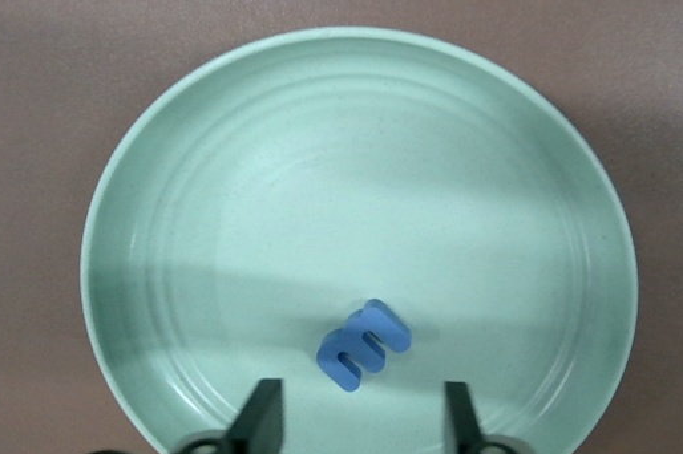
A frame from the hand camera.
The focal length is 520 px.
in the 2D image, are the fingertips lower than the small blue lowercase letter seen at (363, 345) yes
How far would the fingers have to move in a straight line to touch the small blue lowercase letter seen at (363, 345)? 0.044 m
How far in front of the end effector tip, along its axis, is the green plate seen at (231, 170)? 0.035 m
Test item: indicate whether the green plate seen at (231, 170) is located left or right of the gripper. left
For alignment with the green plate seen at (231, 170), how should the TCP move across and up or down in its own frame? 0.051 m left, 0.081 m up
